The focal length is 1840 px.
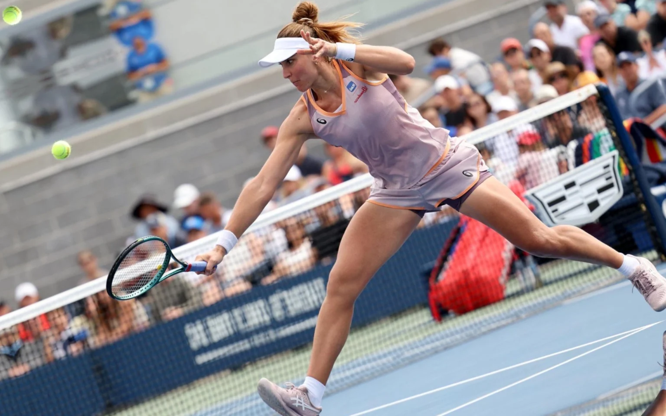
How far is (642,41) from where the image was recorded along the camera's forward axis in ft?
66.6

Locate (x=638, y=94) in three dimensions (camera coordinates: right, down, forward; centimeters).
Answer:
(315, -117, 1892)

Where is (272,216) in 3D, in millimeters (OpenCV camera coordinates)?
(-512, 68, 15547)

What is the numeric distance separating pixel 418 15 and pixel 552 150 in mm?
8540

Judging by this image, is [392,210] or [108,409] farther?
[108,409]

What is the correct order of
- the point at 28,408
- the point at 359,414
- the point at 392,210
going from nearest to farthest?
the point at 392,210 → the point at 359,414 → the point at 28,408

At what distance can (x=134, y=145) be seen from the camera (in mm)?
24859

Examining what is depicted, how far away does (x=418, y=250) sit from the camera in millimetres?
17344

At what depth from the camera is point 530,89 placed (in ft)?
66.5

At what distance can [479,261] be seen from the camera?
16.5m

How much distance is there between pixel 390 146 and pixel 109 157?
634 inches

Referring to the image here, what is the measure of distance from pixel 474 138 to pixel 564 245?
6440mm

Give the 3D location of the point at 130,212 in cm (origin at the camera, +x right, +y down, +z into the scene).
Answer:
(-272, 7, 2466)

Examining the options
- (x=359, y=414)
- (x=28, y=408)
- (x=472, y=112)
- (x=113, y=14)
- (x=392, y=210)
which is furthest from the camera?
(x=113, y=14)

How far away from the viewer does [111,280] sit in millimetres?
8312

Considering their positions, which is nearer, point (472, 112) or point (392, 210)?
point (392, 210)

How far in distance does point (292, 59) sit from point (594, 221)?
25.4 ft

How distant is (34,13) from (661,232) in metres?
11.6

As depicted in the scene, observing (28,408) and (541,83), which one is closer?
(28,408)

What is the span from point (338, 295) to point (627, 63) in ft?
34.6

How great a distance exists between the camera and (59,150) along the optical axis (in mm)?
15906

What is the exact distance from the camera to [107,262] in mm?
24719

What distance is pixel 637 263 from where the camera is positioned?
9.85 m
